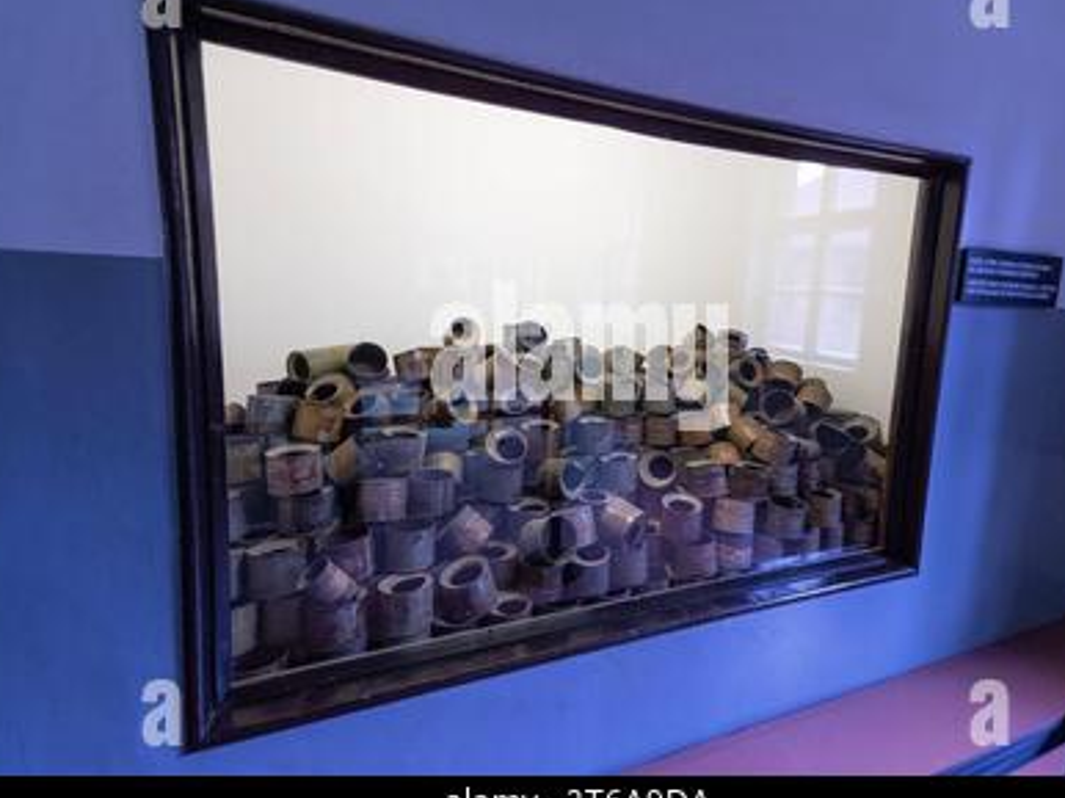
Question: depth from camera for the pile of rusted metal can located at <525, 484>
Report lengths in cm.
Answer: About 275.6 centimetres

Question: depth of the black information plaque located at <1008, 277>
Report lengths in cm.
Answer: About 283.7 centimetres

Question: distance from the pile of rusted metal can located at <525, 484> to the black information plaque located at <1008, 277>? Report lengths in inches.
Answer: About 75.9 inches

